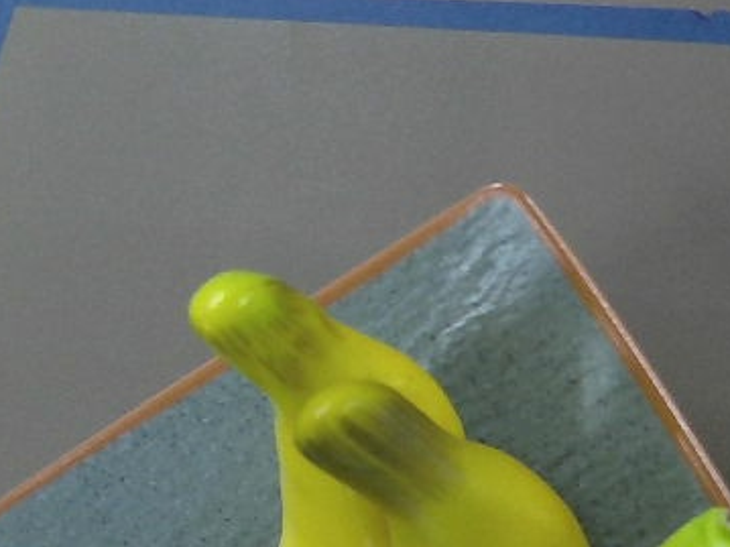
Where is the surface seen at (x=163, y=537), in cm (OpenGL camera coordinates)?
(-5.0, -6.6, -23.7)

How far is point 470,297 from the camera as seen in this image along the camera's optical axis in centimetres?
21.1

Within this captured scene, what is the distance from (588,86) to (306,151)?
94mm

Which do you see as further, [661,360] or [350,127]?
[350,127]

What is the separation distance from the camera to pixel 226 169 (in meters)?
0.33

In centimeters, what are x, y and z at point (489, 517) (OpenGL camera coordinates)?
(2.2, -4.4, -16.6)

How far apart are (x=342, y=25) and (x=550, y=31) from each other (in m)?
0.07

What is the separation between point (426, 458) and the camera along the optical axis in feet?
0.53

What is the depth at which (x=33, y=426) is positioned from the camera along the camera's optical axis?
1.100 ft

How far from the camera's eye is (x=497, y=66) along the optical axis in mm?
293

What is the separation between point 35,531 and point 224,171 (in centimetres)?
13.4

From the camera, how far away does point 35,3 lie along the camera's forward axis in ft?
1.28

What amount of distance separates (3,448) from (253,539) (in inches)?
5.80

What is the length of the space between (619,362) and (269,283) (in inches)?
3.01

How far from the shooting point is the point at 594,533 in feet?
0.65

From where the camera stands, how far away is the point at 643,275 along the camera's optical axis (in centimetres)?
25.4

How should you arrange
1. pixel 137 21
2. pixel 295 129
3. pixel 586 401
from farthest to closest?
pixel 137 21 → pixel 295 129 → pixel 586 401

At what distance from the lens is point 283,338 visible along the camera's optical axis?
0.16 meters

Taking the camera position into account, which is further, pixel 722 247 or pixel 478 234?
pixel 722 247

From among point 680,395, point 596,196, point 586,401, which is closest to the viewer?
point 586,401

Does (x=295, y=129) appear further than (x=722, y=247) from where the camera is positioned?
Yes

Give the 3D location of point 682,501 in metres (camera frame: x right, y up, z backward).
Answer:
(0.063, -0.045, -0.180)

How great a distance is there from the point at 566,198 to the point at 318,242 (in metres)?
0.08
